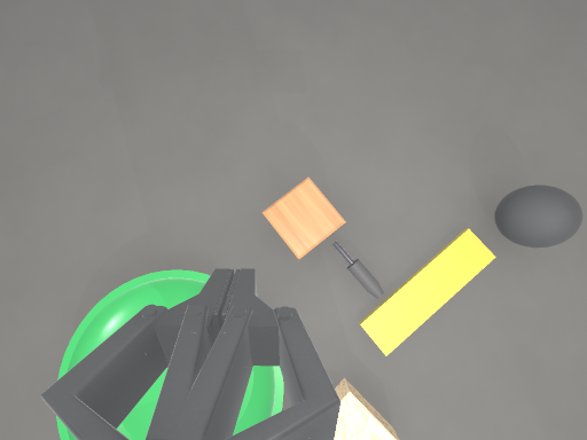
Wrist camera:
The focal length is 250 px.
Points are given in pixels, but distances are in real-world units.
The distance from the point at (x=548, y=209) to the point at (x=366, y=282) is 10.5 cm.
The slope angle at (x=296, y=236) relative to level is 0 deg.
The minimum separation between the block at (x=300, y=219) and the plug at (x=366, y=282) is 0.6 cm.
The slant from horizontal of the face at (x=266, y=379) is 41 deg.
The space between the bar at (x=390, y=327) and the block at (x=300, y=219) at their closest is 5.6 cm.
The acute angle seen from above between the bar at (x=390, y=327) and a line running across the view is 40 deg.
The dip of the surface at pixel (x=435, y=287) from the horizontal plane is 0 deg.
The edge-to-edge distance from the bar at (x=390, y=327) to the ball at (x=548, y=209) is 1.2 cm.
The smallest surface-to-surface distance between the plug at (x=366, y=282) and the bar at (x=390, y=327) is 0.6 cm.
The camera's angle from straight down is 9 deg.
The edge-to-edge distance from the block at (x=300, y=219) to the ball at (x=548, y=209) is 9.8 cm.
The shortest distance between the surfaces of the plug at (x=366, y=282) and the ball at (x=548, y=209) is 8.2 cm.
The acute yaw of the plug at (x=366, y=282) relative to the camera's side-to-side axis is 50 deg.
